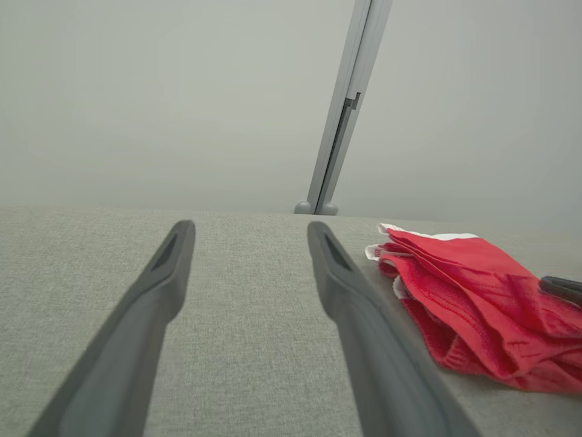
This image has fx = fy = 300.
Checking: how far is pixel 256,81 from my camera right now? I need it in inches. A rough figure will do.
22 inches.
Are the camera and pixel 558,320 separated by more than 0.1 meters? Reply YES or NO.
YES.
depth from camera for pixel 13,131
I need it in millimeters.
515 millimeters.
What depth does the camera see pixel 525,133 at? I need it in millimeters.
756 millimeters.
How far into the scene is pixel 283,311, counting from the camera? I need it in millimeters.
251 millimeters.
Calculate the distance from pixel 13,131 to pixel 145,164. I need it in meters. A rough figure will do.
0.26 meters.
